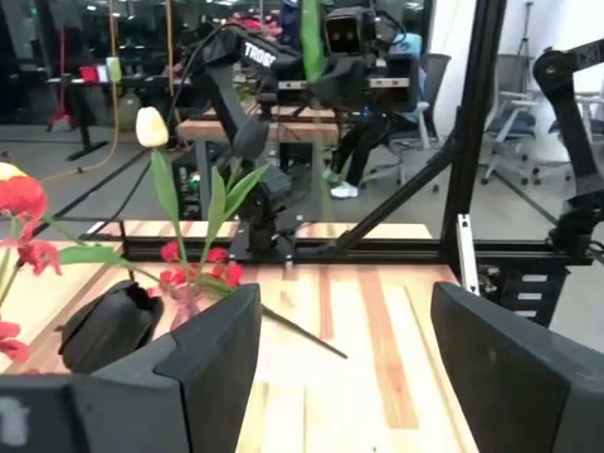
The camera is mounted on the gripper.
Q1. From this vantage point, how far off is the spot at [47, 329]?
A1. 0.391 m

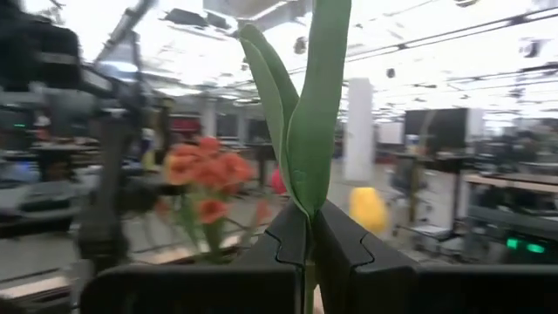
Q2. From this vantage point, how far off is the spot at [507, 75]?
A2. 3.166 m

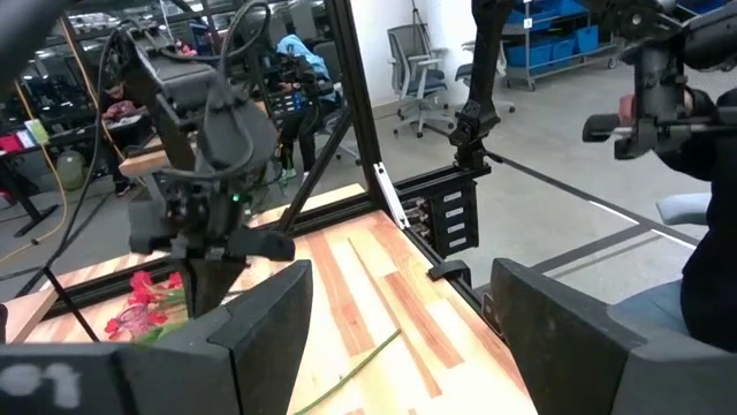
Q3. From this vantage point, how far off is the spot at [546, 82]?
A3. 4.980 m

